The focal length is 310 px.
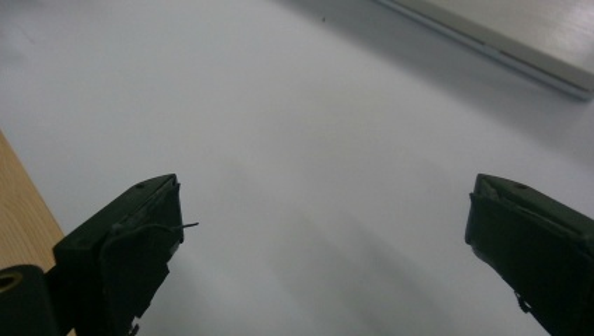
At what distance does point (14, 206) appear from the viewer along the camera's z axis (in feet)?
0.537

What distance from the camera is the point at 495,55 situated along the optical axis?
0.187 meters

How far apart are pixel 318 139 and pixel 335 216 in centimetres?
4.5

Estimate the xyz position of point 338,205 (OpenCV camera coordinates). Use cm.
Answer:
(2.0, 1.8, 14.7)

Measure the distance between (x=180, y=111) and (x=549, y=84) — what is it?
21.8 centimetres

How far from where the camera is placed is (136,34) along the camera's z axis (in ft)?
0.709

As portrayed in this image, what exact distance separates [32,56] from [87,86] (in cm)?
5.5

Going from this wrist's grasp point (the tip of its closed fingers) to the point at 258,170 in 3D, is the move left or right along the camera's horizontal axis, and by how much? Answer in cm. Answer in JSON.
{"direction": "left", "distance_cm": 2.9}

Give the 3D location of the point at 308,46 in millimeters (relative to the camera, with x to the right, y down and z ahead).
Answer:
(8, -80, 202)

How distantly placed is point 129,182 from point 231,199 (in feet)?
0.183

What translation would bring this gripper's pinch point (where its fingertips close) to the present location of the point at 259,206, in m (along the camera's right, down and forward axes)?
(-0.027, 0.012, 0.036)

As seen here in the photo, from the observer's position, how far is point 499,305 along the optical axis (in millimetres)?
123

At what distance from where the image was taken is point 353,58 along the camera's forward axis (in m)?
0.196

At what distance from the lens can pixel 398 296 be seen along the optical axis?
0.126 metres

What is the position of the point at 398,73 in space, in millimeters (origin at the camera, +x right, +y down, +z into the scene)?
(63, -58, 188)

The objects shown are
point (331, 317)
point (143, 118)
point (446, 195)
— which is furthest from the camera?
point (143, 118)

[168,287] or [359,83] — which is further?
[359,83]

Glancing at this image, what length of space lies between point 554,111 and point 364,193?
0.121 meters

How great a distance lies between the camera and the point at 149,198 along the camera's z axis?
3.01 inches

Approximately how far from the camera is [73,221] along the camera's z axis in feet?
0.487

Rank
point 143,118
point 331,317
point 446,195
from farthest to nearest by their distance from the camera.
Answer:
point 143,118 > point 446,195 > point 331,317

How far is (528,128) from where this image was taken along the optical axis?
165 millimetres

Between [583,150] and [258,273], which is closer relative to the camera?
[258,273]

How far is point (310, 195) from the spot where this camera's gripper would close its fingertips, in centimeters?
3.9

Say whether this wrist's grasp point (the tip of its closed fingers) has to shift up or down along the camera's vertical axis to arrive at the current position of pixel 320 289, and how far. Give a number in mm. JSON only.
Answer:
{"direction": "down", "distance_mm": 45}

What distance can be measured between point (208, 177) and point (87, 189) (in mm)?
63

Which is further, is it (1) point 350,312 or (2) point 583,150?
(2) point 583,150
